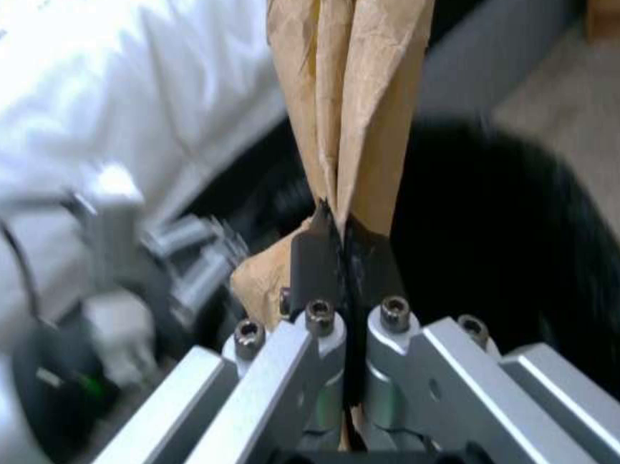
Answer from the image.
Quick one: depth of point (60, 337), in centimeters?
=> I'd estimate 20.8 cm.
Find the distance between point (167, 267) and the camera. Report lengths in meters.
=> Roughly 0.223 m.
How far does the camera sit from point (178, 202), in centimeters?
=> Depth: 60.3 cm.
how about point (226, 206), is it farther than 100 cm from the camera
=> No.
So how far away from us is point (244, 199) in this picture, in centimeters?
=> Roughly 69.9 cm from the viewpoint.
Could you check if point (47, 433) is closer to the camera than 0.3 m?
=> Yes.
